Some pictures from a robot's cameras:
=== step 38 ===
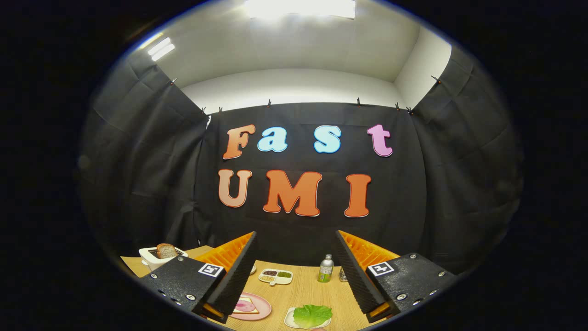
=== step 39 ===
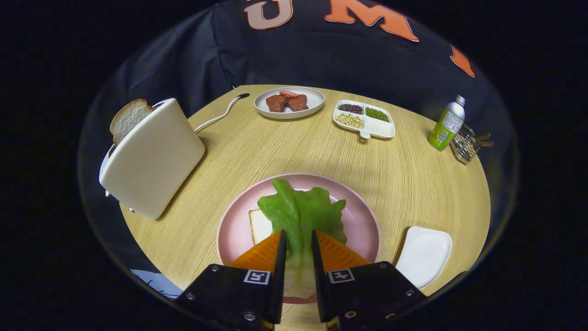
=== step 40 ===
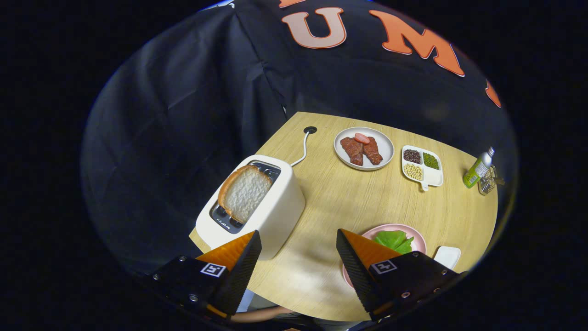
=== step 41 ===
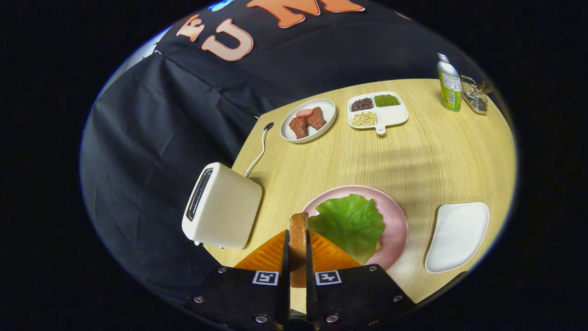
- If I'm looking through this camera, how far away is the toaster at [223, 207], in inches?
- 11.8 inches
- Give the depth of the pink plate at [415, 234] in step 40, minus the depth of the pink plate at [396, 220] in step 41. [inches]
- 2.0 inches
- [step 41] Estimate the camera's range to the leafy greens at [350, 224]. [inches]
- 8.6 inches
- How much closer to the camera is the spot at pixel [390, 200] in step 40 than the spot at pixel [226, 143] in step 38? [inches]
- 34.0 inches
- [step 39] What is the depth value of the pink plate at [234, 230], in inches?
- 7.2 inches
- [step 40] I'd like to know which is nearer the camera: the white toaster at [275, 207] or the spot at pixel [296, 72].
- The white toaster at [275, 207]
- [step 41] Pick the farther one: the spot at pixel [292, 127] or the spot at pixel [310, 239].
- The spot at pixel [292, 127]
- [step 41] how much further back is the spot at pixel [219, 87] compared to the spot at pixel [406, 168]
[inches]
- 20.6 inches
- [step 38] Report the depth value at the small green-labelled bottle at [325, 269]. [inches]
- 21.2 inches
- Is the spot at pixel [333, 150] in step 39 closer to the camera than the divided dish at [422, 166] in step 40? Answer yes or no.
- Yes
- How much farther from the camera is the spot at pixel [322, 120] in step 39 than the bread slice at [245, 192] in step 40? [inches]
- 5.5 inches
